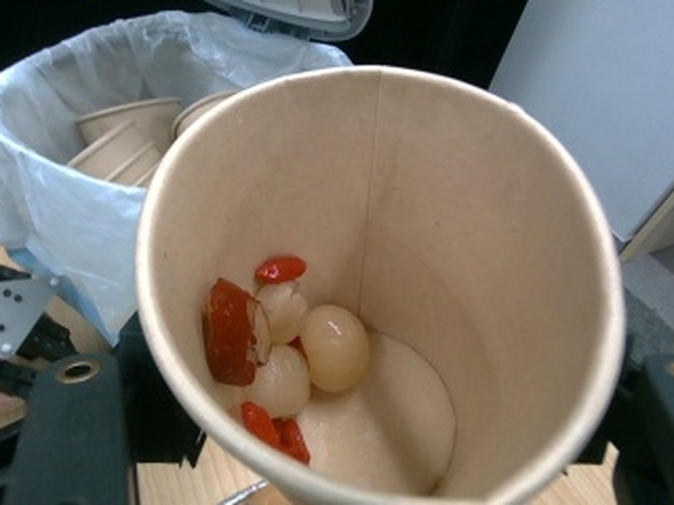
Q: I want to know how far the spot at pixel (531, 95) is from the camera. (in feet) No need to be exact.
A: 5ft
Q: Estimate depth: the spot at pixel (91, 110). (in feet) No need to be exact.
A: 1ft
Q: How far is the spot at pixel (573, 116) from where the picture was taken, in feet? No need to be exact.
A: 5ft
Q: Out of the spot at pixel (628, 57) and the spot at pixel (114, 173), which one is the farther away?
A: The spot at pixel (628, 57)
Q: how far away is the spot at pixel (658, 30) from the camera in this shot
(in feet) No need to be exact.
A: 4ft
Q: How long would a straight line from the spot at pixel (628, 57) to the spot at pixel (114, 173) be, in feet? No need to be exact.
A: 5ft
